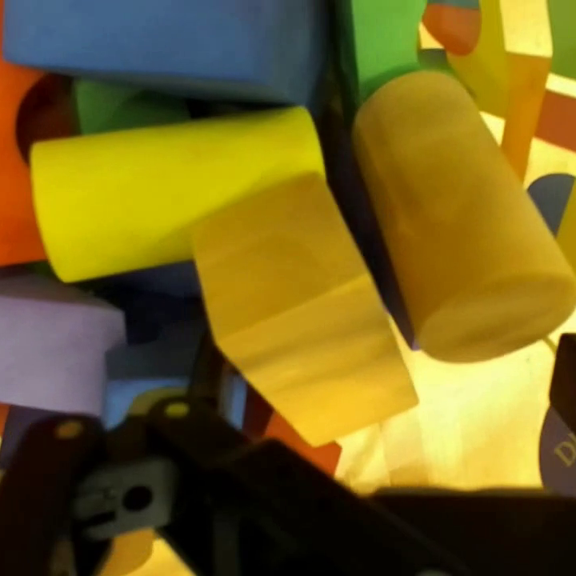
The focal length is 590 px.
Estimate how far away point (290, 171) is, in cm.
15.2
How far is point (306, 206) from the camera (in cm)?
14.5
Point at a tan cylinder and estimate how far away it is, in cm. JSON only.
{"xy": [462, 216], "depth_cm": 13.5}
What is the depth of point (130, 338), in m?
0.176
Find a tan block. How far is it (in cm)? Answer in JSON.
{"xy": [302, 312], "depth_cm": 13.2}
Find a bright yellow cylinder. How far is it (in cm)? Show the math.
Position in the image: (134, 201)
Opposite edges: (36, 215), (320, 169)
Size in the image = √((320 − 36)² + (215 − 169)²) = 288 px
Actual size ≈ 7.2 cm
Depth = focal length × actual size / size in the image = 590 × 7.2 / 288 = 14.8 cm
